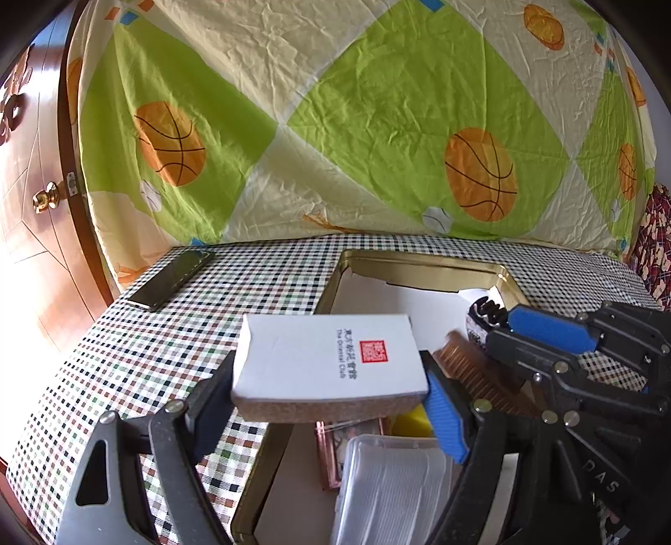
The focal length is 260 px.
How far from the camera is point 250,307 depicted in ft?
0.926

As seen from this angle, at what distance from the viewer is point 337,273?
0.260 meters

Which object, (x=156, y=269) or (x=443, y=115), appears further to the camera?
(x=156, y=269)

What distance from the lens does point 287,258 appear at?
0.378 m

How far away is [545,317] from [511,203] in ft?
1.188

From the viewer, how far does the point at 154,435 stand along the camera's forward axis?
5.3cm

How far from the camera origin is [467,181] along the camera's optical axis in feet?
1.108

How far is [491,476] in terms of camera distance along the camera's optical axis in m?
0.041

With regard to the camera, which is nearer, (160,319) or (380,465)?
(380,465)

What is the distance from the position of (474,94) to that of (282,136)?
12.06 inches

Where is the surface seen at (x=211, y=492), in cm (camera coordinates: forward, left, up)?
(11.2, 7.6, -13.3)

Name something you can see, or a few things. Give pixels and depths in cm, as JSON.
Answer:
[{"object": "basketball-print sheet", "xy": [357, 126], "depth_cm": 30.8}, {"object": "checkered tablecloth", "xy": [168, 356], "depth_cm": 21.5}, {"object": "black comb", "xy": [488, 305], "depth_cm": 14.9}, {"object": "black phone", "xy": [172, 278], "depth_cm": 33.0}, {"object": "gold tin tray", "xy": [420, 262], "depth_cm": 27.3}, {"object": "copper case", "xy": [331, 452], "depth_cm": 11.6}]

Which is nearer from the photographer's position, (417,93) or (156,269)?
(417,93)

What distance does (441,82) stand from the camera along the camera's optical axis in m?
0.254

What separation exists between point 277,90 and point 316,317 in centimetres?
34.3

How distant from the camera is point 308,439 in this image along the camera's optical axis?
145mm

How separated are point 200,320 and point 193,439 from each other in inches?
8.97

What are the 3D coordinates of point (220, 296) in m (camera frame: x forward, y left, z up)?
(0.301, 0.134, -0.012)
